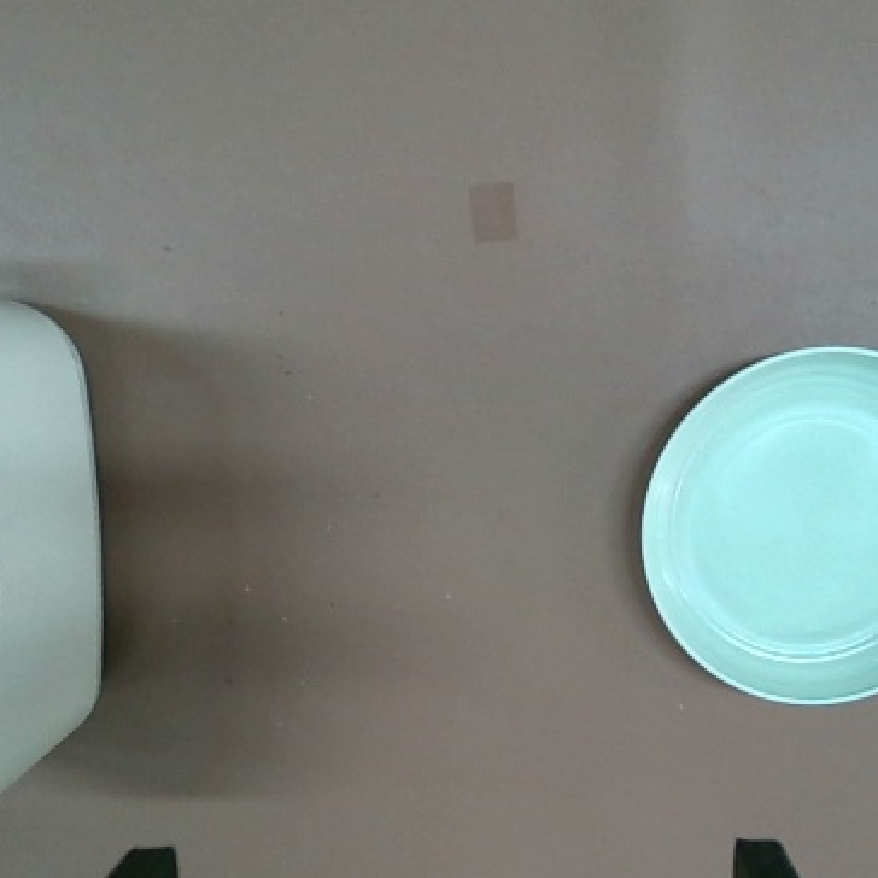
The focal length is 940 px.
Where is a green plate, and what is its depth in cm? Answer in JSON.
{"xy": [828, 500], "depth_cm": 51.9}
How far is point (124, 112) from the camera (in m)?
0.487
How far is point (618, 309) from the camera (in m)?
0.507
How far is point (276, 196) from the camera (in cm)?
49.6
